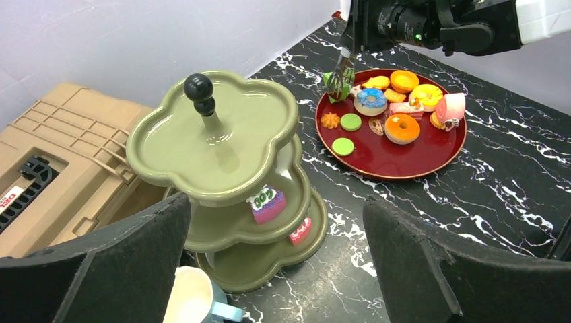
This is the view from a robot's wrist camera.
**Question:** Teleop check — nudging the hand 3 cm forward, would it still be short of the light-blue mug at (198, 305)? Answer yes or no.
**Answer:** No

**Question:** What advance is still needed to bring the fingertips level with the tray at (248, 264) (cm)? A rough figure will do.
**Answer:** 10

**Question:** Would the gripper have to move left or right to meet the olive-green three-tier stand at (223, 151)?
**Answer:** left

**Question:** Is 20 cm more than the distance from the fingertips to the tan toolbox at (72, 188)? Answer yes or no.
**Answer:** No

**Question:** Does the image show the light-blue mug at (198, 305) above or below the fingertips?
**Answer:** Below

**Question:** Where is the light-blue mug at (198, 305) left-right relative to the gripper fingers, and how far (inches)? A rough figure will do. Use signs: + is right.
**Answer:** -4

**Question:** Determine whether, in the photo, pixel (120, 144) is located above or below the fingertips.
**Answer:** Above

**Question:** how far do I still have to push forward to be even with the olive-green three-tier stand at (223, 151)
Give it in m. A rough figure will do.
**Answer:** 0.14

